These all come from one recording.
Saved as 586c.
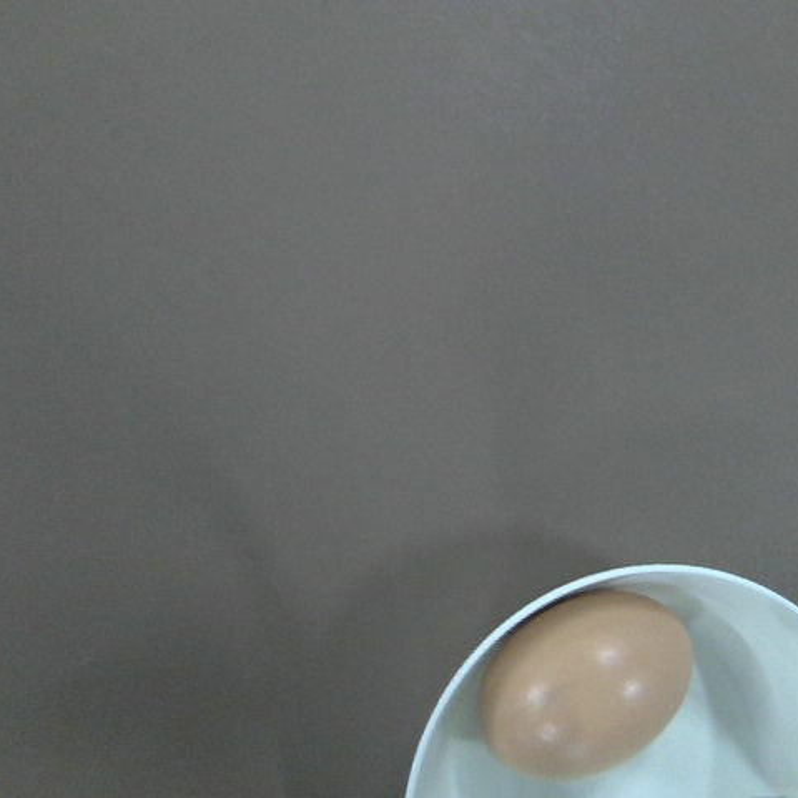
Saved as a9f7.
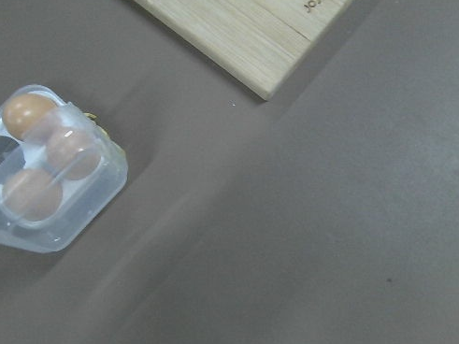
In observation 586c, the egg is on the right.
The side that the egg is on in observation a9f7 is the left.
